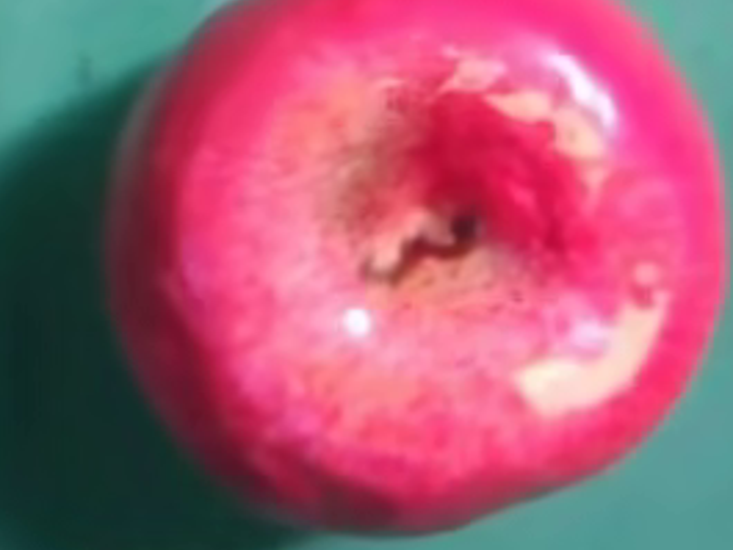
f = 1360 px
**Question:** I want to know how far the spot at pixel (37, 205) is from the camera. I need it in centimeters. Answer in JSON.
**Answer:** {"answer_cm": 21.3}

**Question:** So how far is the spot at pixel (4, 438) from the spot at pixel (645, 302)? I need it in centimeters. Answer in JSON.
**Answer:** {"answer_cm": 10.8}

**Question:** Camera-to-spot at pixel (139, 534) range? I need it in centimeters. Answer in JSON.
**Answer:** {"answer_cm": 22.1}

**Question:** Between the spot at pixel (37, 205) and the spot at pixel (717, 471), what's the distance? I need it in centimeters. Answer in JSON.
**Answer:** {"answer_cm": 12.0}

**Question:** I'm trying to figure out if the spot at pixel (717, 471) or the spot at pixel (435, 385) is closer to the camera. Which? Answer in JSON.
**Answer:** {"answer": "spot at pixel (435, 385)"}

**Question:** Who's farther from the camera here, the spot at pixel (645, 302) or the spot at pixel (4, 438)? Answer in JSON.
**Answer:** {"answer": "spot at pixel (4, 438)"}

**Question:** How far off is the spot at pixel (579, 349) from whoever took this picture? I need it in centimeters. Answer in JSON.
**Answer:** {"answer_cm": 15.7}

